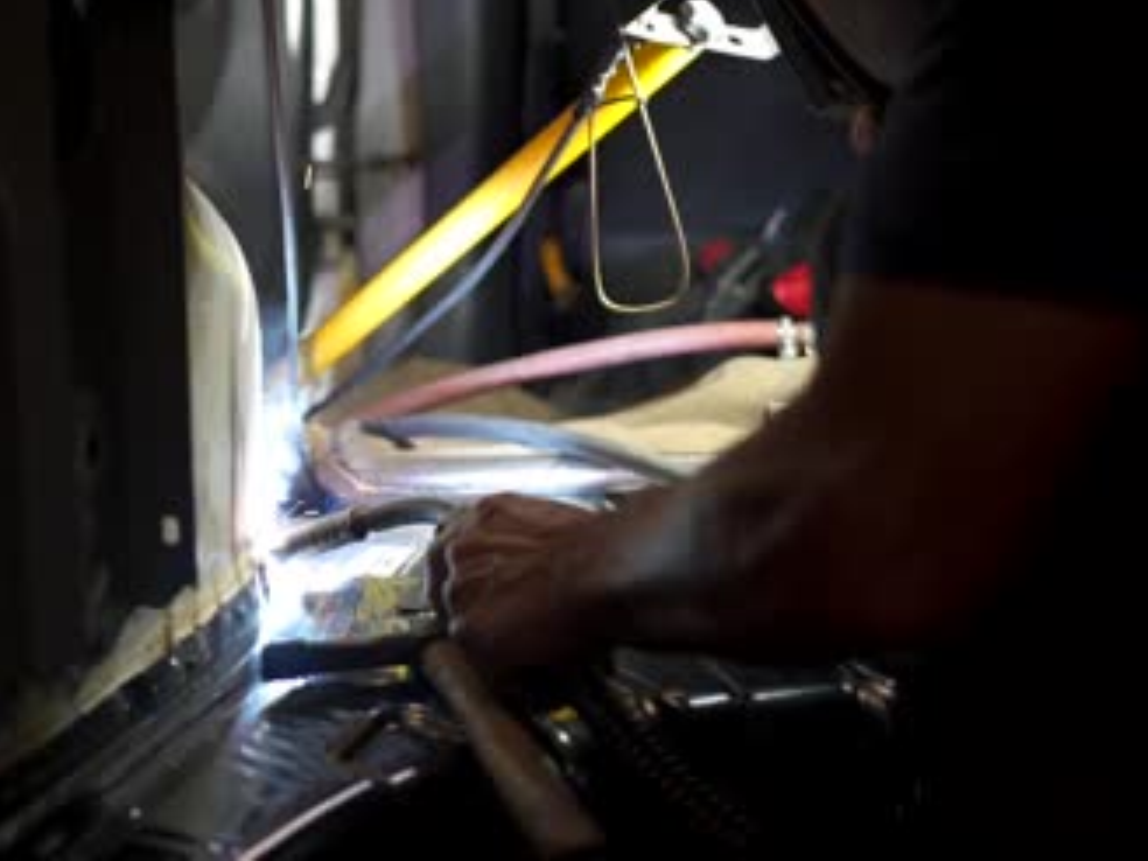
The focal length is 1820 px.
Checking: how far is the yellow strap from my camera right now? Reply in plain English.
Close to 100.0 cm.
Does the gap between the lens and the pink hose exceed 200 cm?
no
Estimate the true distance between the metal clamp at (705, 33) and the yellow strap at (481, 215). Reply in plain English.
It's about 17.3 cm.
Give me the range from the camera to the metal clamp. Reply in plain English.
It's roughly 88.5 cm from the lens.
